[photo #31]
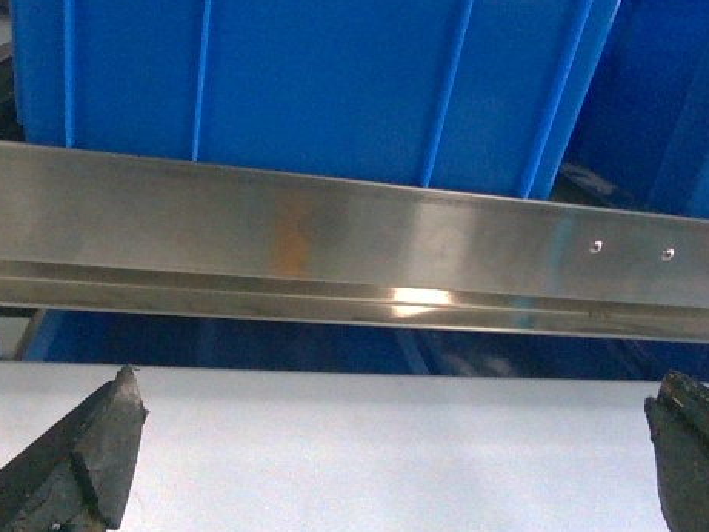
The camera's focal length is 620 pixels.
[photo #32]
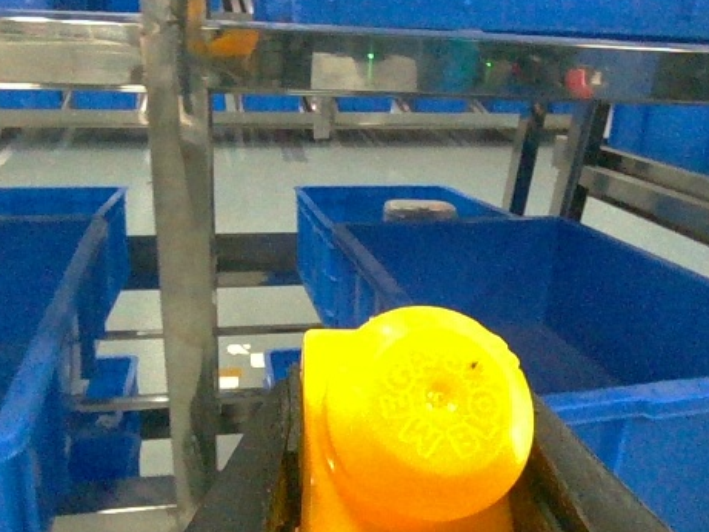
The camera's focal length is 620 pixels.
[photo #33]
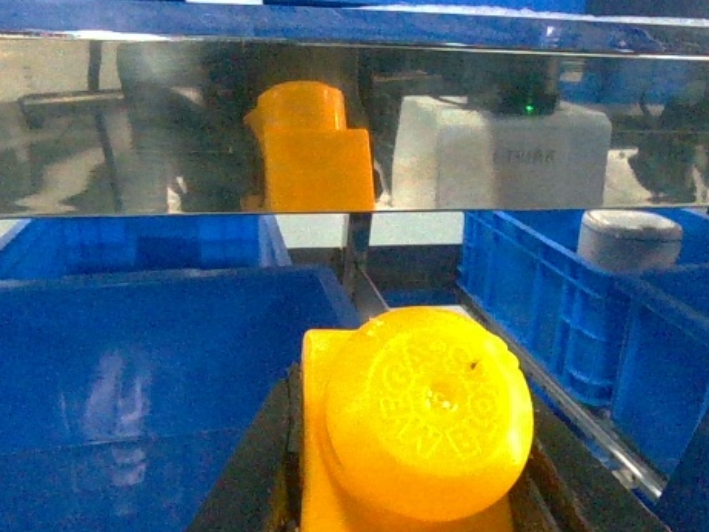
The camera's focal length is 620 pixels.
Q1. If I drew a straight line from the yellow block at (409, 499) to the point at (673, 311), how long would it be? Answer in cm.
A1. 56.6 centimetres

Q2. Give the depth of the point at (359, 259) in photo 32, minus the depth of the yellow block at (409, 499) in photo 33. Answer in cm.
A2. 65.0 centimetres

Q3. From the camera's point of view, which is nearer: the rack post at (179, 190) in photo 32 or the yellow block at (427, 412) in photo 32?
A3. the yellow block

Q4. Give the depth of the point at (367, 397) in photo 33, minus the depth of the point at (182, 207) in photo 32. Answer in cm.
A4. -36.1 centimetres

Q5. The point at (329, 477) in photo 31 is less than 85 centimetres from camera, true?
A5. yes

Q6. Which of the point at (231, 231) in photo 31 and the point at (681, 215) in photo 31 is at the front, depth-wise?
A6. the point at (231, 231) in photo 31

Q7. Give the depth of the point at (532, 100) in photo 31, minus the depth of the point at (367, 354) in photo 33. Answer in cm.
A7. 28.1 centimetres

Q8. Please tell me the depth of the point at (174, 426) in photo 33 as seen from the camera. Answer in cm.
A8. 59.6 centimetres

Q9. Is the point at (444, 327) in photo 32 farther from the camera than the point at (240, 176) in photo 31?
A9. no

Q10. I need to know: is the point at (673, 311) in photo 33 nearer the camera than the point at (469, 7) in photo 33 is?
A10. no

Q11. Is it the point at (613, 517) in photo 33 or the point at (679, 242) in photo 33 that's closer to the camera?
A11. the point at (613, 517) in photo 33

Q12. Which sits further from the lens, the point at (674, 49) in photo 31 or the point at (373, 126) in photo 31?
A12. the point at (674, 49) in photo 31

